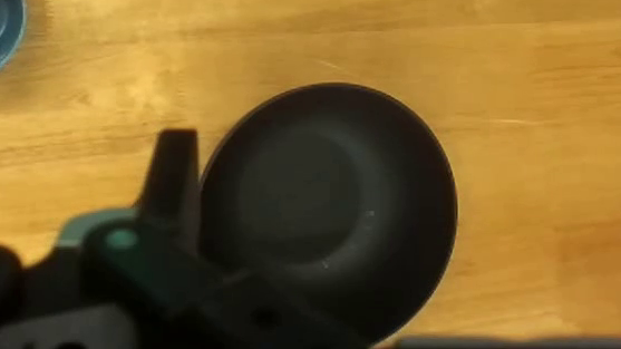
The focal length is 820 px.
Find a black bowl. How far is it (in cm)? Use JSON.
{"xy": [330, 186], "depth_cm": 56.0}
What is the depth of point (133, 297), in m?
0.10
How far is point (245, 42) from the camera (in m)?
0.55
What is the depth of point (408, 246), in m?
0.55
